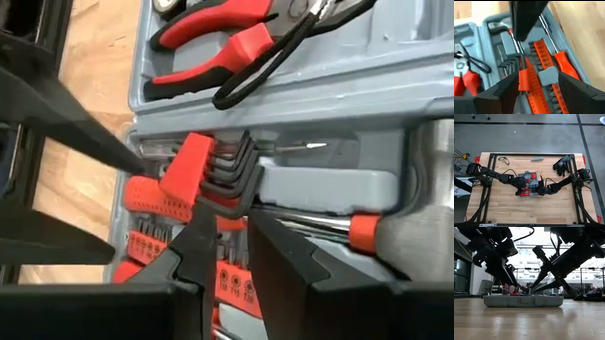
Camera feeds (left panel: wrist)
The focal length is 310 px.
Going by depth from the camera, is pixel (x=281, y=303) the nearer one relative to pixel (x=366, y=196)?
yep
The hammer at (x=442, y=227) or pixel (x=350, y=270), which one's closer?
pixel (x=350, y=270)
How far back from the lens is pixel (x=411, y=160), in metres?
0.100m
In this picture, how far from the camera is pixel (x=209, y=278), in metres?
0.071m
